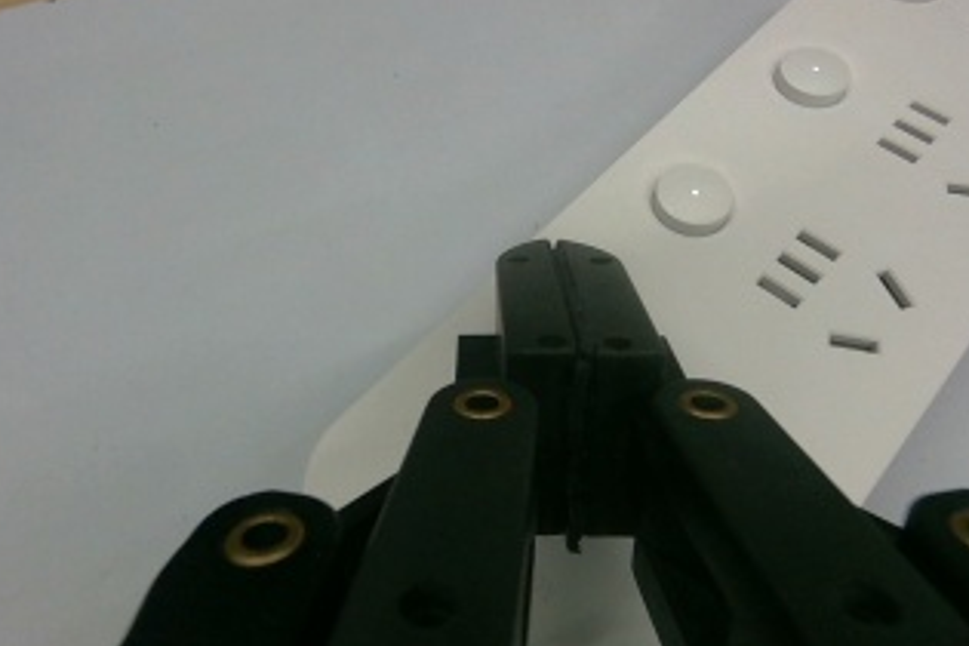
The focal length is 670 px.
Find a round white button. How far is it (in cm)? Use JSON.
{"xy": [693, 198], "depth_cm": 12.1}
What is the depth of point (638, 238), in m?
0.120
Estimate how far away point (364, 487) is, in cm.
9.3
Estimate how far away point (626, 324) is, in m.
0.084
